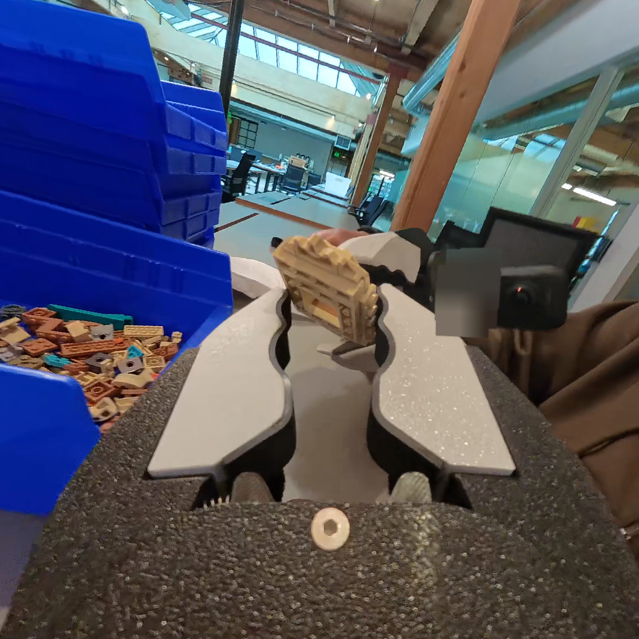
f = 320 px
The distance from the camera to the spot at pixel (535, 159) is 296.3 centimetres.
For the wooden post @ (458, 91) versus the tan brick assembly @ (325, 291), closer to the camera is the tan brick assembly.
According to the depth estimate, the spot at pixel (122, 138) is 29.6 centimetres from the camera.
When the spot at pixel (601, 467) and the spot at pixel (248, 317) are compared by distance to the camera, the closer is the spot at pixel (248, 317).
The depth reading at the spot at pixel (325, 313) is 12.3 centimetres.
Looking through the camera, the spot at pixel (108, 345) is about 28.8 centimetres away.
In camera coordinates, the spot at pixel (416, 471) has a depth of 6.6 centimetres.
